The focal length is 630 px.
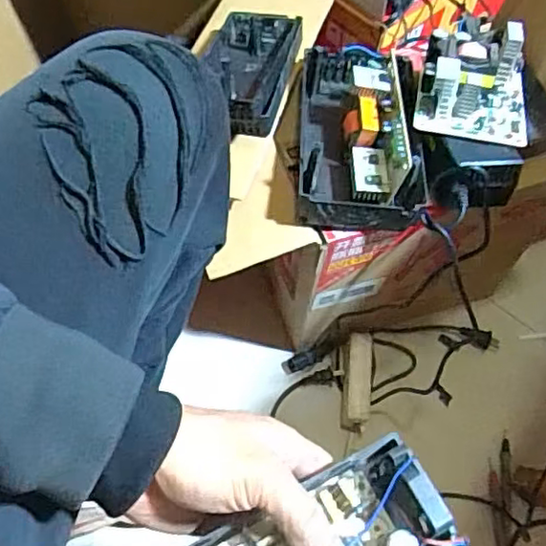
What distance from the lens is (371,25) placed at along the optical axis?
80.2 centimetres

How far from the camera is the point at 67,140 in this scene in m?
0.35

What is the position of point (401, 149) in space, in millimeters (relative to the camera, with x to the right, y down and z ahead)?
(122, -118, 600)

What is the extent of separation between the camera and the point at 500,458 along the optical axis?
801mm

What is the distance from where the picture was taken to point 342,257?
2.164 feet

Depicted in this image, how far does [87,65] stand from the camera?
0.36 metres

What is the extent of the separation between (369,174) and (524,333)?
42.2 centimetres

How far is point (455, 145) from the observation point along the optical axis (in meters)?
0.61

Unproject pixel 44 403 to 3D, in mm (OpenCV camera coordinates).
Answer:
(-109, 62, 300)

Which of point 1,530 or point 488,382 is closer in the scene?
point 1,530

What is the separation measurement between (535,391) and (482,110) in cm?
41.5

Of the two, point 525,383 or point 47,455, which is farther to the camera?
point 525,383

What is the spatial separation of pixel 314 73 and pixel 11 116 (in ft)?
1.35

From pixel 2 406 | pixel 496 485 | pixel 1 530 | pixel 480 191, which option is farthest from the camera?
pixel 496 485

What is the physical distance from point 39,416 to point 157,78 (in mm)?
196

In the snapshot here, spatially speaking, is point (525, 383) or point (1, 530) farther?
point (525, 383)

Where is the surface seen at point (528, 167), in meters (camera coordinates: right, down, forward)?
(0.276, -0.114, 0.677)

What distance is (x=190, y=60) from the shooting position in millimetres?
383

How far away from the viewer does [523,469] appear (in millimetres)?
785

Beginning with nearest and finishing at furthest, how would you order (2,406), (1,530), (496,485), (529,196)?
(2,406) < (1,530) < (529,196) < (496,485)

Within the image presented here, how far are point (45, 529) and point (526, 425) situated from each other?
661 mm

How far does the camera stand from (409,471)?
34.3cm

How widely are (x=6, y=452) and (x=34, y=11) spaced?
74.0 centimetres
